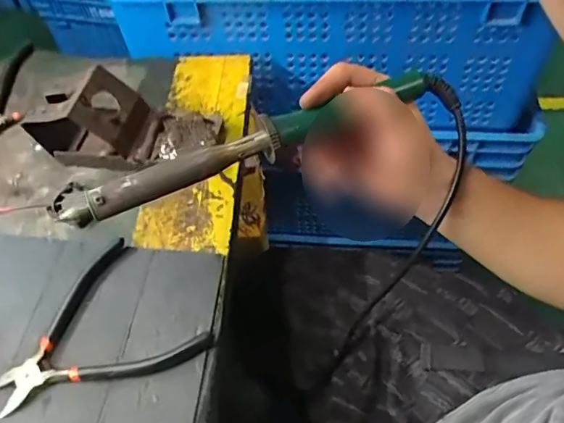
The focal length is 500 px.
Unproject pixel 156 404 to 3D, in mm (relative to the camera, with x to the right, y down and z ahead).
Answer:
(-90, 140, 359)

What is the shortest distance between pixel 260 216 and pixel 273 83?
212 mm

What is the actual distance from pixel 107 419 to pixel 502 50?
569mm

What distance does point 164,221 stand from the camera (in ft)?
1.507

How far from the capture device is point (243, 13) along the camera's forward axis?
0.588 m

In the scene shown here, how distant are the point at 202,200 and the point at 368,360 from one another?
228mm

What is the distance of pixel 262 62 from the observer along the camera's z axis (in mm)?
639

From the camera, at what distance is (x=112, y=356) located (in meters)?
0.379

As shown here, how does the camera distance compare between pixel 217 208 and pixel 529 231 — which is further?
pixel 217 208

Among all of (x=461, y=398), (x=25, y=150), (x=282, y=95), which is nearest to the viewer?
(x=461, y=398)

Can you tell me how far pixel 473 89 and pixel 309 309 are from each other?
0.356 meters

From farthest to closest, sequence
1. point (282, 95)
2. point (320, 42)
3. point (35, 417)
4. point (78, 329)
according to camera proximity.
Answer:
point (282, 95)
point (320, 42)
point (78, 329)
point (35, 417)

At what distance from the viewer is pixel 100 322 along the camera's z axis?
0.394 m

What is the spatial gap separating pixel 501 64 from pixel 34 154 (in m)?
0.550

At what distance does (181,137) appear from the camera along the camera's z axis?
503mm

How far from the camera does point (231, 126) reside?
1.755ft

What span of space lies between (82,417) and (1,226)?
206 mm

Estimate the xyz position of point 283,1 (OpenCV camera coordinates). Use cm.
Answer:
(0.1, -24.3, 57.3)

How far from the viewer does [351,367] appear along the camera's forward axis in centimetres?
50.5

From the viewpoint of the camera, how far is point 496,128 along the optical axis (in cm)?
67.9

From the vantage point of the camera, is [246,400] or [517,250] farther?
[246,400]

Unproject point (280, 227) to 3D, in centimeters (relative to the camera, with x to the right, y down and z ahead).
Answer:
(-0.3, 2.9, 91.3)

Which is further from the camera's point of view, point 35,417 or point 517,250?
point 517,250
